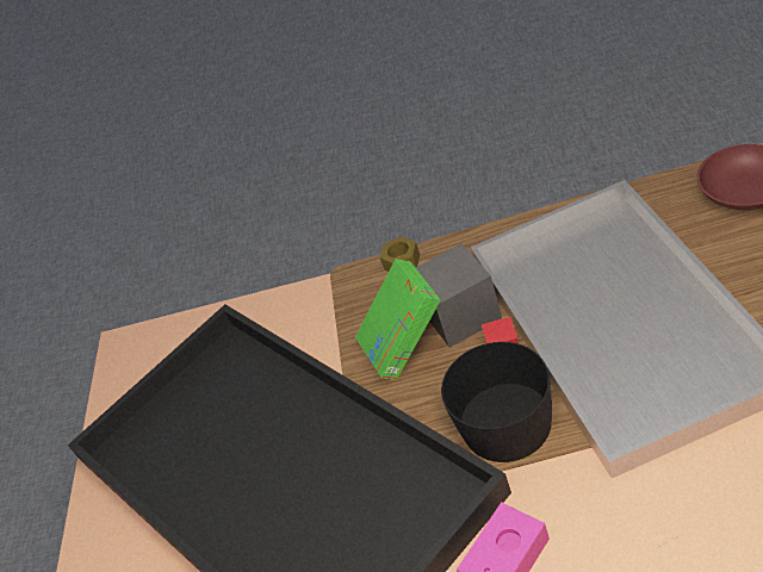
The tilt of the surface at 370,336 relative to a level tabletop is 46 degrees.
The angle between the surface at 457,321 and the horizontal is 90 degrees.
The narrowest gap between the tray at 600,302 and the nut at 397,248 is 6.6 cm.
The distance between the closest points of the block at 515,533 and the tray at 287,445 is 1.1 cm.
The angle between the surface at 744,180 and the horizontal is 0 degrees.
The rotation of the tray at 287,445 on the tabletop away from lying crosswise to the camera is 43 degrees.
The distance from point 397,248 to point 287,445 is 27.1 cm.
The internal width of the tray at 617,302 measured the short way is 17.4 cm.
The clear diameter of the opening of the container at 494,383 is 9.4 cm.
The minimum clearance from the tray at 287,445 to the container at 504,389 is 0.9 cm.
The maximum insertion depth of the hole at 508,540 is 0.6 cm.
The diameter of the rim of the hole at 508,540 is 2.1 cm.
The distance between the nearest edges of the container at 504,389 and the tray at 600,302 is 1.1 cm.
